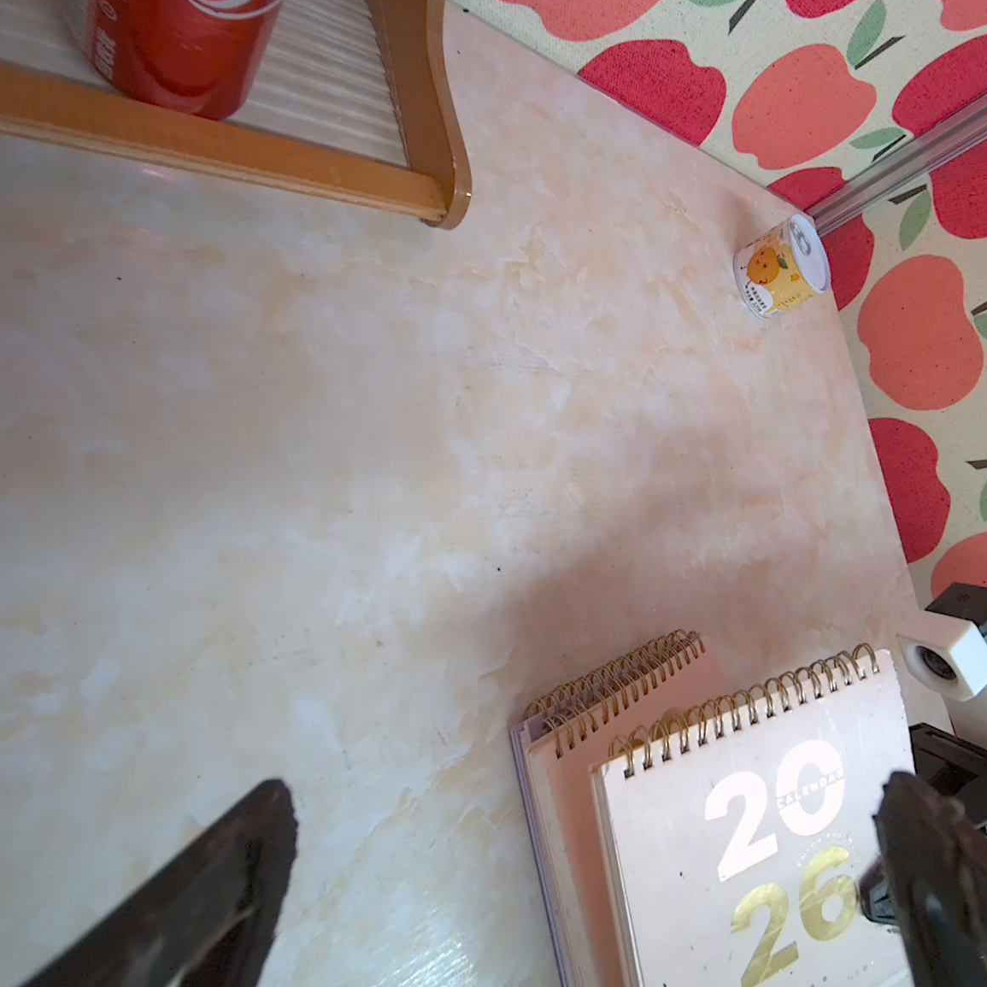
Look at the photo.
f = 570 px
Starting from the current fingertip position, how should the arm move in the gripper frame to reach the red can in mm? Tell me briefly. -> Move 146 mm left, 128 mm up and 187 mm forward.
